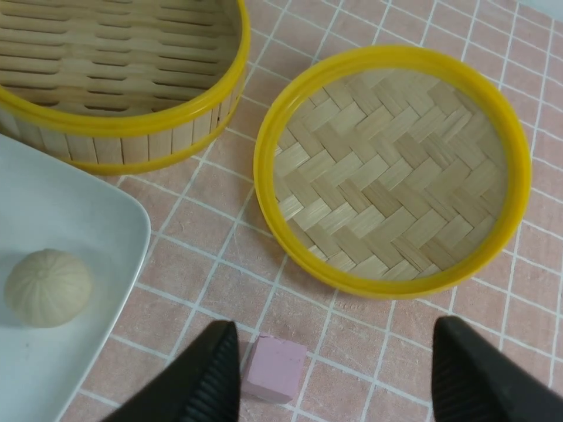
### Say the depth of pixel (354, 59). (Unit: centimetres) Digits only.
47.3

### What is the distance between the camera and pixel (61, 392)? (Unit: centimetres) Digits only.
34.8

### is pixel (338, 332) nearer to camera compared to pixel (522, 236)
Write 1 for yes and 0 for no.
1

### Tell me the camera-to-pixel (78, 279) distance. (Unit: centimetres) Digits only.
35.8

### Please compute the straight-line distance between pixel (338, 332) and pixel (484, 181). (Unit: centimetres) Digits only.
17.5

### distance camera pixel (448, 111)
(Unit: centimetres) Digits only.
46.1

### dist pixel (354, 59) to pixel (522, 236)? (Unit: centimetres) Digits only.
22.6

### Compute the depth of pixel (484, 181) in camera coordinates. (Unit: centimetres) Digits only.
43.8

